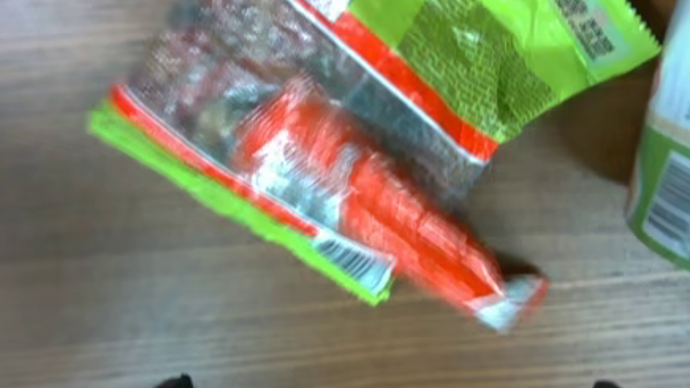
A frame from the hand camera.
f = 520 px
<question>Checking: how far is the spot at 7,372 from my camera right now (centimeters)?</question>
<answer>The spot at 7,372 sits about 26.3 cm away.</answer>
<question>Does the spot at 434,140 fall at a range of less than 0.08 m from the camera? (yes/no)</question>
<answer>no</answer>
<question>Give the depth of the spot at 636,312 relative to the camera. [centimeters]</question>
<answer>That's 23.6 cm.</answer>
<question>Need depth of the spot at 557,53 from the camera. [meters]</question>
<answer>It's about 0.176 m away.</answer>
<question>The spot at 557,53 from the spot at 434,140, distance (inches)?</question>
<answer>I'd say 2.1 in.</answer>
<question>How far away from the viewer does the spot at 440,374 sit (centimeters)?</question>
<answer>It's 25.3 cm away.</answer>
